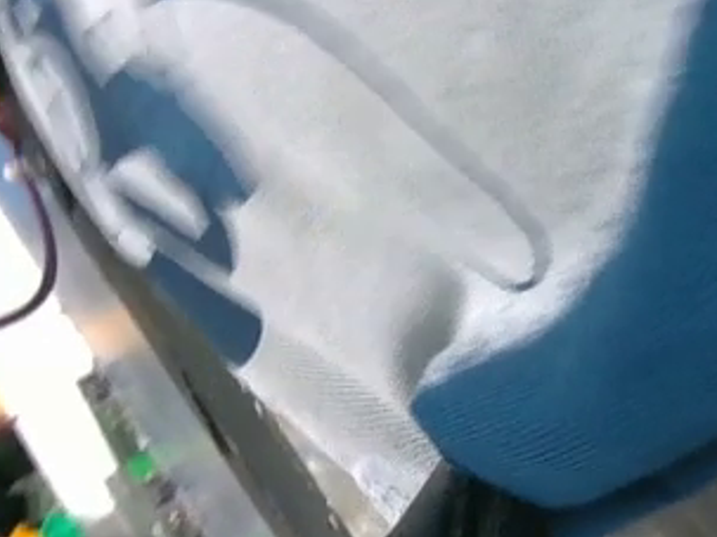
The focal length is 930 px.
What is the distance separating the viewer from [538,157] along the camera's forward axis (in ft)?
0.361

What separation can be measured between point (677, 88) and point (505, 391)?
4.9 cm

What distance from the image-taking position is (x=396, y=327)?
0.479ft

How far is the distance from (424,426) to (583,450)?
3.2 cm

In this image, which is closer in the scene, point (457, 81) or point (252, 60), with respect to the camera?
point (457, 81)

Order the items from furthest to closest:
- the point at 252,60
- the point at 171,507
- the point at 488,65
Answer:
1. the point at 171,507
2. the point at 252,60
3. the point at 488,65

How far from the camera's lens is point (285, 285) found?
174 millimetres

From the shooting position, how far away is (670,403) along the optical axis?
0.099 m

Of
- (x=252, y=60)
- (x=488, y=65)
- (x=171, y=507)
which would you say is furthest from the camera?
(x=171, y=507)

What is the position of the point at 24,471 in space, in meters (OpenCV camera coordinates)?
(-0.810, 0.505, 2.399)

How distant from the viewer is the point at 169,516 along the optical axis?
3.128ft

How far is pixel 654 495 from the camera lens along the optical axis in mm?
115

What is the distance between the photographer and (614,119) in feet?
0.318

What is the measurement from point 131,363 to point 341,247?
482 millimetres

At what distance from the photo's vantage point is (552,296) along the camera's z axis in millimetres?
113

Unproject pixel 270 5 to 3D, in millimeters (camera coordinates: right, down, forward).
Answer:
(-13, -39, 149)

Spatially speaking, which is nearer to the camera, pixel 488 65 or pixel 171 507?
pixel 488 65

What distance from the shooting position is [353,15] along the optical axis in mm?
131

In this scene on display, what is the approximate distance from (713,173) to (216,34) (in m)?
0.103

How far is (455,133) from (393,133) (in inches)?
0.53

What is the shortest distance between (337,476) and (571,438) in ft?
0.671

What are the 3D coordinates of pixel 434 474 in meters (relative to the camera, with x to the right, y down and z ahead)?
(0.011, 0.029, 0.131)
